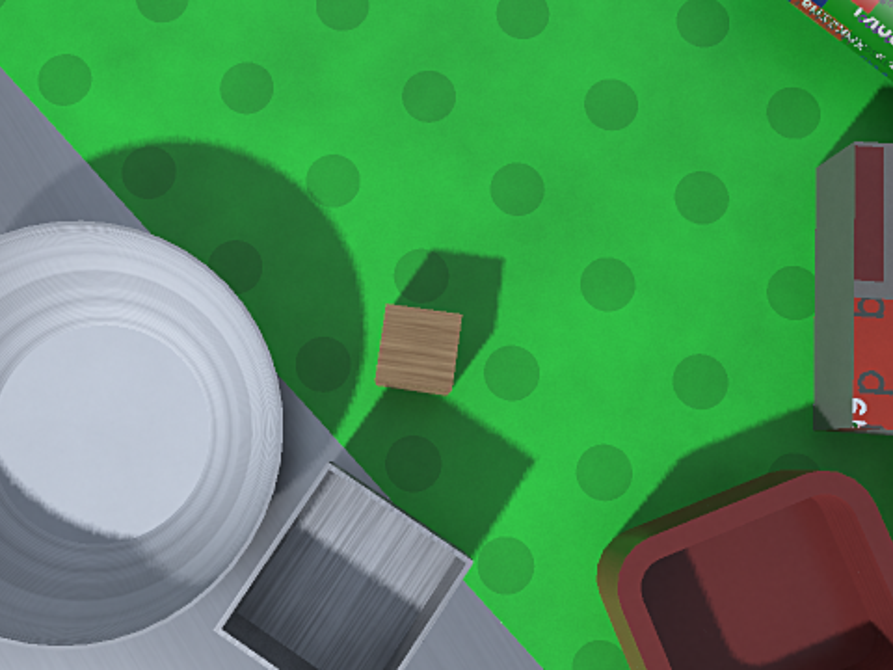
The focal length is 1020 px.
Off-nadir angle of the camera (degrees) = 8
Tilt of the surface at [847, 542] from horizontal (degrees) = 89
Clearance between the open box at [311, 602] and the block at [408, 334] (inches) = 1.3
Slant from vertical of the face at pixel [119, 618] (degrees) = 31
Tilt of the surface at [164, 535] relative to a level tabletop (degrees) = 39
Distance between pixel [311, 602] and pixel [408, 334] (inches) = 4.0
